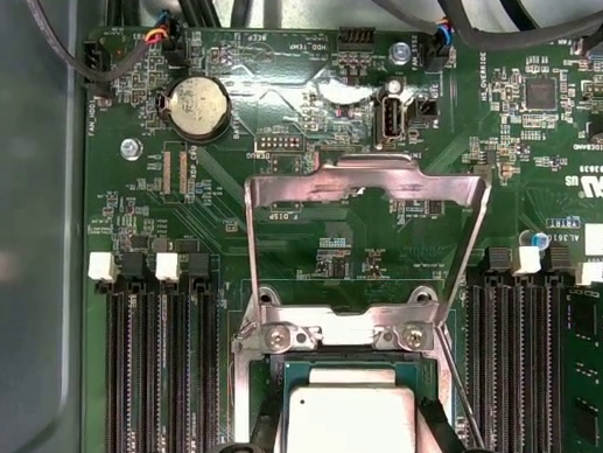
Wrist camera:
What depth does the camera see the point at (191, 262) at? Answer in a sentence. The depth is 144 mm.
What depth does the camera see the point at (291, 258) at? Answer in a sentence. The depth is 161 mm.
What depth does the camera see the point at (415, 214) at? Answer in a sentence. The depth is 163 mm.
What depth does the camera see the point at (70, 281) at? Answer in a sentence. The depth is 153 mm.
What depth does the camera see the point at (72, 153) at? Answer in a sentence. The depth is 157 mm.
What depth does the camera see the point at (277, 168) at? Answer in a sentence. The depth is 163 mm.
